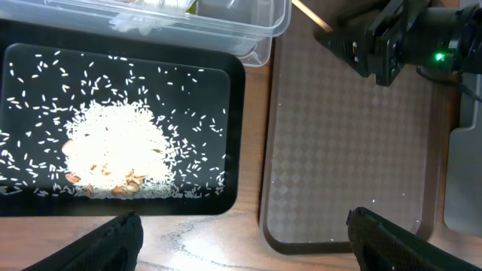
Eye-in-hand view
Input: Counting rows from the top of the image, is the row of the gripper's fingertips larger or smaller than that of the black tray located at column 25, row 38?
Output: larger
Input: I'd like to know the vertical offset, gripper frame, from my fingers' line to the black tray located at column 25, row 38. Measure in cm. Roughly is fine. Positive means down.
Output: -5
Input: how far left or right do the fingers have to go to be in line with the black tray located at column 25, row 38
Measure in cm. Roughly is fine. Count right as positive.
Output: -23
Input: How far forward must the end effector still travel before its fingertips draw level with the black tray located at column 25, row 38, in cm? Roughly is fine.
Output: 21
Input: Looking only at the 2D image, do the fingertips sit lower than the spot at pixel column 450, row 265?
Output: no
